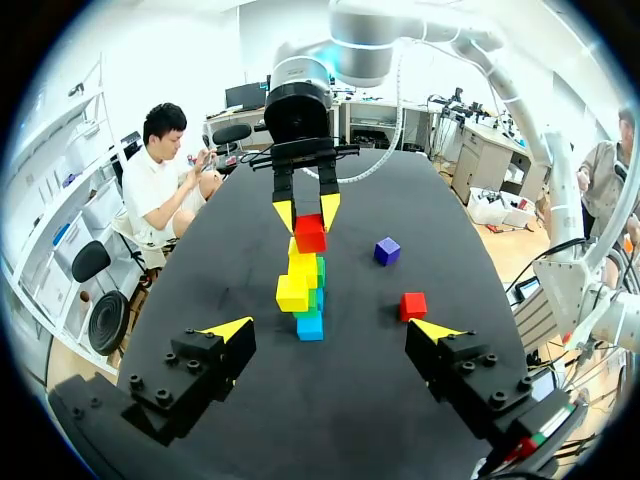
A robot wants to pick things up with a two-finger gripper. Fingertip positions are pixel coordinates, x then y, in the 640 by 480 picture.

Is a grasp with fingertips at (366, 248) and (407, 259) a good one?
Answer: Yes

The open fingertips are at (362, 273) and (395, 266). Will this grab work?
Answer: No

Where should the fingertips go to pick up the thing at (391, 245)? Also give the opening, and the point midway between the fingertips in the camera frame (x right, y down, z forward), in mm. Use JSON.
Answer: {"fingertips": [[369, 257], [402, 252]], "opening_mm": 62, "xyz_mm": [98, 18, 353]}

